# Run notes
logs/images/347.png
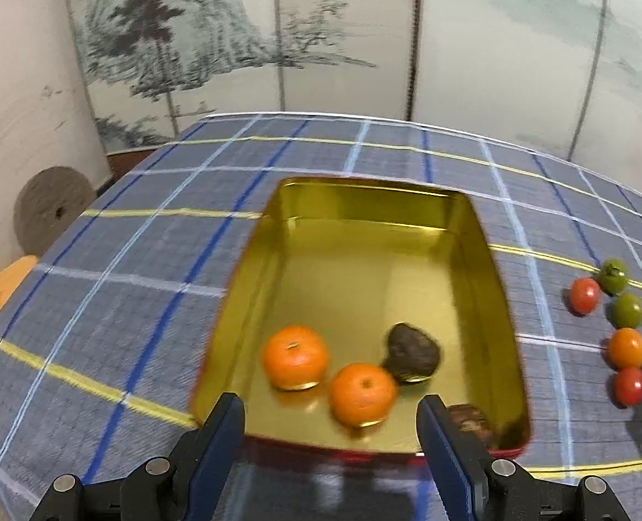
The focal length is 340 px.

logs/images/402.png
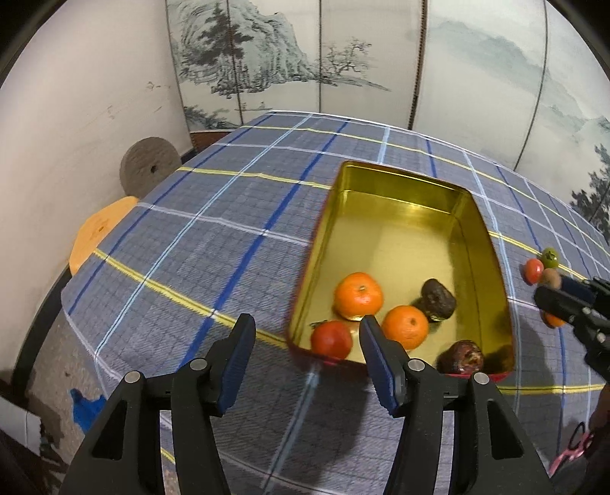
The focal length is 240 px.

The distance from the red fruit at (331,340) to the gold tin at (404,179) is 22 cm.
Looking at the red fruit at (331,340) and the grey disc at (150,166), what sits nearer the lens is the red fruit.
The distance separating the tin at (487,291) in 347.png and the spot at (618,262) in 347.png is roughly 19 cm.
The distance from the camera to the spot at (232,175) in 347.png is 42 cm.
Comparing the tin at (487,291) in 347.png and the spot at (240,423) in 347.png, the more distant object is the tin at (487,291) in 347.png.
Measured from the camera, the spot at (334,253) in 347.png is 30 cm away.
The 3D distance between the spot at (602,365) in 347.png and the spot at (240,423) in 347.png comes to 28 cm.
